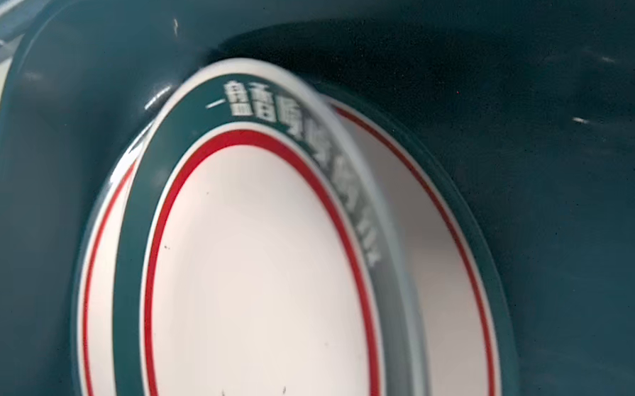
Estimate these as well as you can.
Looking at this photo, is pixel column 191, row 73 or pixel column 600, row 185 farther from where the picture was taken?
Pixel column 191, row 73.
How far from pixel column 123, row 102 is pixel column 553, row 284? Roughly is fine.
Approximately 19 centimetres.
Estimate depth: pixel column 374, row 364. Roughly is fine.
Approximately 13 centimetres.
How far into the scene is pixel column 53, row 380, counting from the camera? Roughly is fine.
Approximately 23 centimetres.
